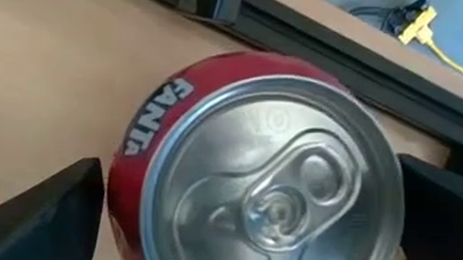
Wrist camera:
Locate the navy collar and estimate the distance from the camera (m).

I don't see any navy collar in this image.

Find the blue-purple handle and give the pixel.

I can't find the blue-purple handle in this picture.

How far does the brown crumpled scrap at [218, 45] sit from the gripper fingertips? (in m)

I don't see a brown crumpled scrap.

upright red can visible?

Yes.

